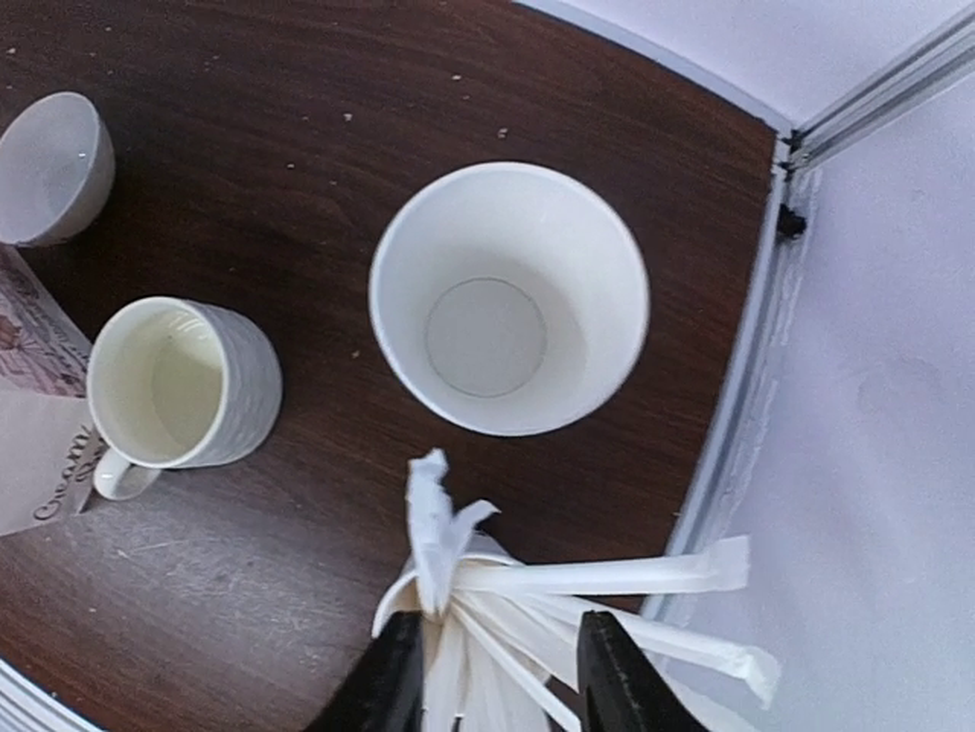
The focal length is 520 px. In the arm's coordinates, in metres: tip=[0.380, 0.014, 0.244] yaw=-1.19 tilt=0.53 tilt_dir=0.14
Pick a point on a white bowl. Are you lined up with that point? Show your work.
White bowl: pixel (509, 288)
Going straight down, the gripper lands at: (452, 486)
Gap right in the image ≈ 0.028 m
Gap up in the image ≈ 0.110 m
Image right, in the arm's axes = (cos(yaw), sin(yaw)) = (cos(-1.19), sin(-1.19)) = (0.372, -0.928)
Image up, in the arm's axes = (-sin(yaw), cos(yaw)) = (0.928, 0.372)
Move = gap right × image right + gap up × image up = 0.028 × (0.372, -0.928) + 0.110 × (0.928, 0.372) = (0.112, 0.015) m
New position = tip + move = (0.380, 0.014) + (0.112, 0.015) = (0.492, 0.029) m
Distance to move = √(0.112² + 0.015²) = 0.113 m
Lined up (within 0.02 m)? 0.113 ≥ 0.02, so no
